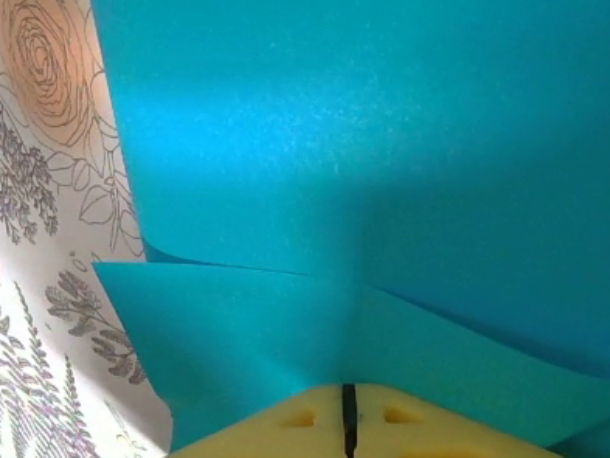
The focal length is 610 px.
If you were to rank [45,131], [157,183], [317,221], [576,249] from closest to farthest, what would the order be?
[576,249]
[317,221]
[157,183]
[45,131]

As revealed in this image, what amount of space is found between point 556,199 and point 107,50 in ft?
0.263

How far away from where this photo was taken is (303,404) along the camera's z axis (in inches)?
3.33

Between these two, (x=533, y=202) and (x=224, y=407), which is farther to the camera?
(x=224, y=407)

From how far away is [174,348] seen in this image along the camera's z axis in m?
0.120

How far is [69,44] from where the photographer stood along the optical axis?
118 mm

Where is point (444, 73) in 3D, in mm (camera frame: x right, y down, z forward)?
(15, -17, 65)

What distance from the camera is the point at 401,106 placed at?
0.228 feet

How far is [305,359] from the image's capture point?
0.318 ft

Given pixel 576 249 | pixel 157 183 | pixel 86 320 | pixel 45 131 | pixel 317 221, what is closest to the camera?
pixel 576 249

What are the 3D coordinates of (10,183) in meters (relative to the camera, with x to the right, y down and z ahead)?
(-0.077, -0.012, 0.163)

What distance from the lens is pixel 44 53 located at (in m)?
0.126

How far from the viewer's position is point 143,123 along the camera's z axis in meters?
0.104

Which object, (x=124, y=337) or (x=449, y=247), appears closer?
(x=449, y=247)

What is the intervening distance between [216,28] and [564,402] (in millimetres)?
66

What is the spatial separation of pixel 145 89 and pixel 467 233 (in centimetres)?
5.9

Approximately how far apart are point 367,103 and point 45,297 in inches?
5.19

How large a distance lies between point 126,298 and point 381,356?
2.29 inches

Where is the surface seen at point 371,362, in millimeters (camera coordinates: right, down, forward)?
(10, 19, 89)

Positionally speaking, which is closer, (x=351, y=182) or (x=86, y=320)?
(x=351, y=182)

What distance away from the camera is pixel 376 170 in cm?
7.5

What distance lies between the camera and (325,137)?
0.257 feet

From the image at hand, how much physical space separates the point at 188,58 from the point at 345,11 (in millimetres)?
30
